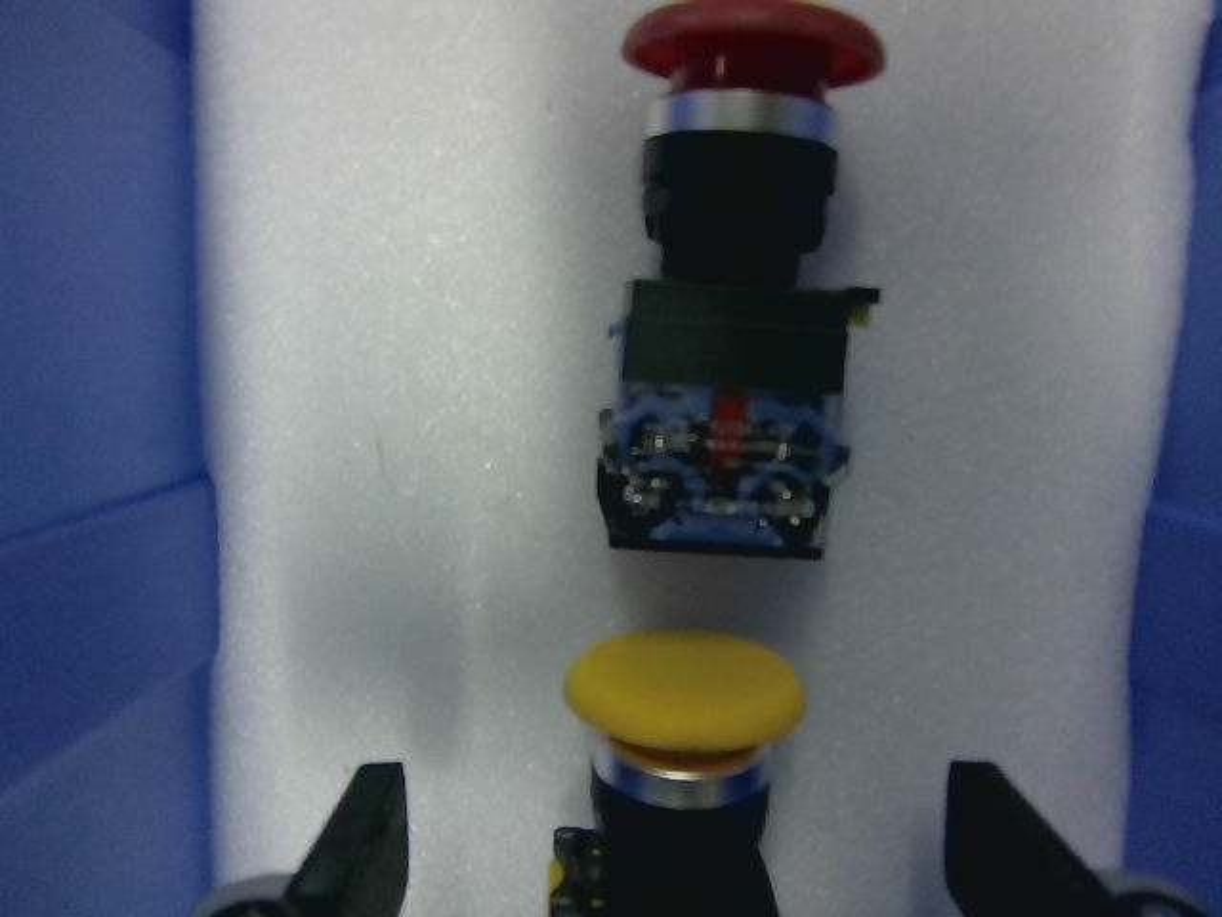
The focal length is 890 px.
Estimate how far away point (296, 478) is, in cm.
16.0
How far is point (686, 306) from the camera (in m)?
0.13
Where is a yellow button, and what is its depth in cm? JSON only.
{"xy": [659, 688], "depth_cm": 14.1}
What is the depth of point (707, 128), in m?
0.12
